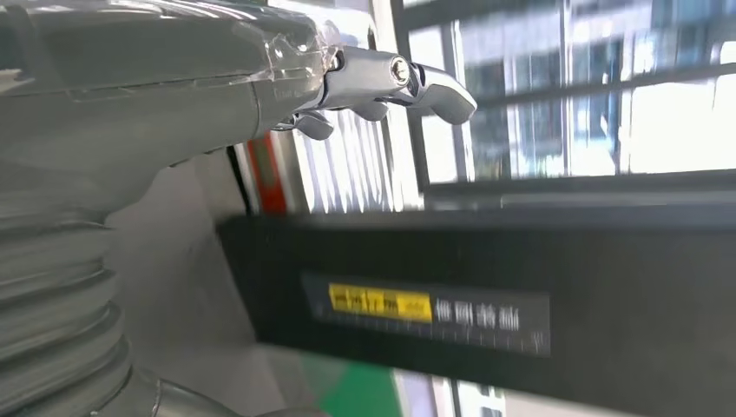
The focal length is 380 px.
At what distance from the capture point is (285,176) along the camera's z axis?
0.415 metres

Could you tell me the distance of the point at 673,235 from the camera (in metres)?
0.197
